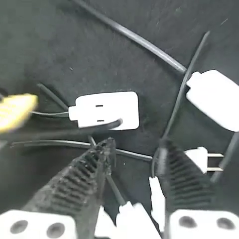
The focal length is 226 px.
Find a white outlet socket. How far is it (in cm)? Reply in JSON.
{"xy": [108, 110], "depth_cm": 18.1}
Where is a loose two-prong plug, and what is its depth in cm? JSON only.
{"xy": [201, 158], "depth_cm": 19.9}
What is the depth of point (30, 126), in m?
0.20
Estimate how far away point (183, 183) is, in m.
0.09
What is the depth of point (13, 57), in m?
0.20
